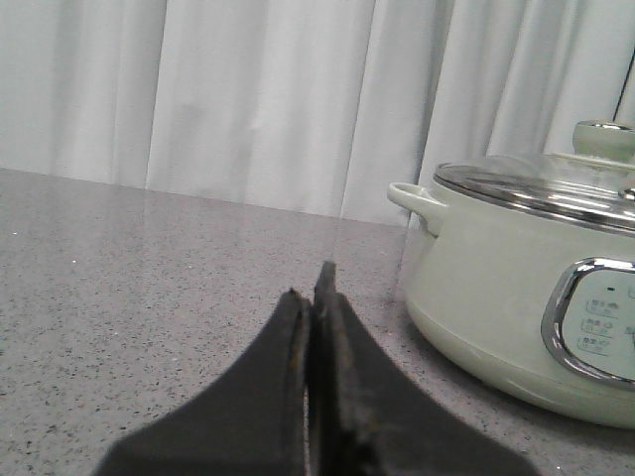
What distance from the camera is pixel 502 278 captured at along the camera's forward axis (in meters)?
0.310

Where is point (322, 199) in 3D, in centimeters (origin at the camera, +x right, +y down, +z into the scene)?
(0.7, -2.7, 79.8)

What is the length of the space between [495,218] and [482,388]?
0.123 meters

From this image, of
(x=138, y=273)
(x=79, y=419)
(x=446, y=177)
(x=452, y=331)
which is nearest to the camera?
(x=79, y=419)

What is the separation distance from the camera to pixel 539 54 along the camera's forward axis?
2.436 feet

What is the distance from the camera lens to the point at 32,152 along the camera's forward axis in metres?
0.767

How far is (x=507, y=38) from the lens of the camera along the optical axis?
73.8cm

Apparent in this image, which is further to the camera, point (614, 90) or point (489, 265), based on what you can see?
point (614, 90)

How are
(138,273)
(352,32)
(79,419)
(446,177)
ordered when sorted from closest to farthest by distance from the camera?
1. (79,419)
2. (446,177)
3. (138,273)
4. (352,32)

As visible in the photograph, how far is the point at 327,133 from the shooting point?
2.518 feet

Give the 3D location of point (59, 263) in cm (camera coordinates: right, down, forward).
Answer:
(-23.7, 4.3, 44.9)

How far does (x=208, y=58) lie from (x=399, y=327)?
20.19 inches

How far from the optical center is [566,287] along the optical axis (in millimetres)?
285

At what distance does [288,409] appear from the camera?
69 mm

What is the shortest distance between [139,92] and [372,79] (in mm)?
354

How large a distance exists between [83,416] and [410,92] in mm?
636

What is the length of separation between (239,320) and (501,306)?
0.647 feet

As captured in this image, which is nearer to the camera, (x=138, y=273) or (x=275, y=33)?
(x=138, y=273)

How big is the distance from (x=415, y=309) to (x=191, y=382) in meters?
0.173

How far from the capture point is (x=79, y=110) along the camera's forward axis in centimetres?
75.0

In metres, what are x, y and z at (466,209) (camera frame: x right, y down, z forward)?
(0.102, -0.004, 0.334)

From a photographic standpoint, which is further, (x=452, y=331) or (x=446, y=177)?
(x=446, y=177)

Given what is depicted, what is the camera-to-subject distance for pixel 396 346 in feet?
1.264
